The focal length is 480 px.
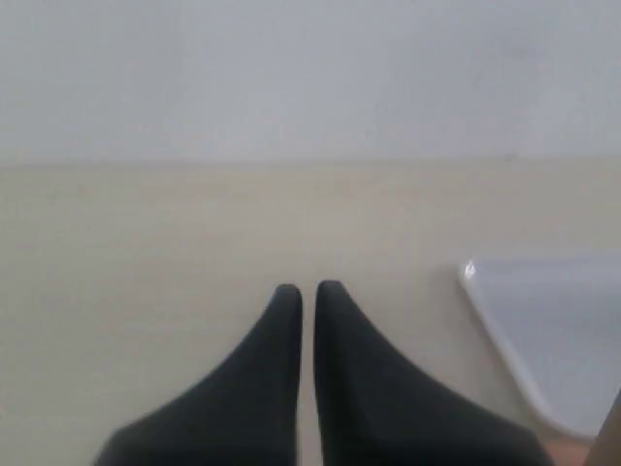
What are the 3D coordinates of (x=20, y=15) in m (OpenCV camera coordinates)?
(-0.347, -0.237, 0.582)

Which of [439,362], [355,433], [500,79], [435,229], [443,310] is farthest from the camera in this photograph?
[500,79]

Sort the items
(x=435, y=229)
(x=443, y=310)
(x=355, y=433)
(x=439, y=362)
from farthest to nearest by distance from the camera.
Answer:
(x=435, y=229) → (x=443, y=310) → (x=439, y=362) → (x=355, y=433)

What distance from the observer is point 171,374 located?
0.373 metres

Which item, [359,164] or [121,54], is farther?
[359,164]

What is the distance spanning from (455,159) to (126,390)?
54.0cm

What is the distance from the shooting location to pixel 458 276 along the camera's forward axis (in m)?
0.479

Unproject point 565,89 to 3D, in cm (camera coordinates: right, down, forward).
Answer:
(35.2, -16.7, 66.3)

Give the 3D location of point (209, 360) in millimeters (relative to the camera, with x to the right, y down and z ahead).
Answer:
(-80, 120, 385)

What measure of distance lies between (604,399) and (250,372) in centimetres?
37.8

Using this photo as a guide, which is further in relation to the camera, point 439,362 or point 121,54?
point 121,54

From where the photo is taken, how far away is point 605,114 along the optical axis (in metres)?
0.685

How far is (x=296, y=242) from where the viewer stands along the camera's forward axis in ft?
1.748

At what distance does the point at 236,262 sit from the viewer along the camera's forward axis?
499 mm

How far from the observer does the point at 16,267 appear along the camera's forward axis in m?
0.491

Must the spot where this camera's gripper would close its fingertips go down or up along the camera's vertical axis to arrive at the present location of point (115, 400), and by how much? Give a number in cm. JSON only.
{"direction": "down", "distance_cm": 10.6}

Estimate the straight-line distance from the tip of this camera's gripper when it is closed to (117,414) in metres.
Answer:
0.284

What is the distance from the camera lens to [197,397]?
0.220 feet

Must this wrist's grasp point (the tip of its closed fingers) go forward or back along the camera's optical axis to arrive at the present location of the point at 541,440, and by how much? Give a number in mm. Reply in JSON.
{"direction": "forward", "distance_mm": 203}

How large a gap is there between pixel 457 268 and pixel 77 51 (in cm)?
52.6

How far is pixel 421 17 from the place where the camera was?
605mm

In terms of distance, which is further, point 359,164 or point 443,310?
point 359,164

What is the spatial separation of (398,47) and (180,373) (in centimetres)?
47.2

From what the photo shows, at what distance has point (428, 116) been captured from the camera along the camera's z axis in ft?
2.204

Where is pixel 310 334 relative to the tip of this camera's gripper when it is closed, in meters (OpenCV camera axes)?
(0.000, 0.074, 0.291)

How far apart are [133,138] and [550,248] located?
0.546m

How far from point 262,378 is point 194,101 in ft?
2.019
